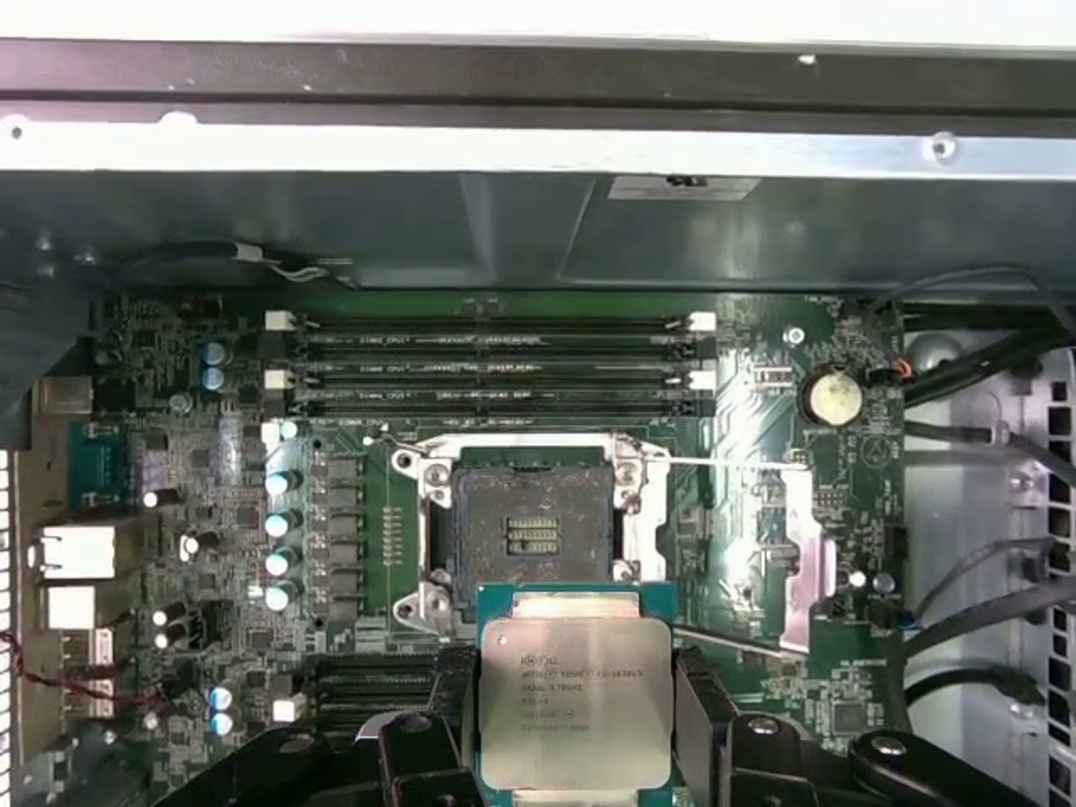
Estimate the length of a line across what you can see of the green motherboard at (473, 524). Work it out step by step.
True size ≈ 28.2 cm
Opposite edges: (144, 545), (901, 497)
Size in the image = sqrt((901 - 144)^2 + (545 - 497)^2) = 759 px
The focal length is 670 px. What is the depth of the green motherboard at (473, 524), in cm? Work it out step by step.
Distance = focal length * true size / size in the image = 670 * 28.2 / 759 = 24.9 cm
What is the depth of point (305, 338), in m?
0.24
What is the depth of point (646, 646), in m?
0.15
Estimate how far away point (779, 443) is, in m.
0.25
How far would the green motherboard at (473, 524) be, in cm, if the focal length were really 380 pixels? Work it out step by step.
Distance = focal length * true size / size in the image = 380 * 28.2 / 759 = 14.1 cm
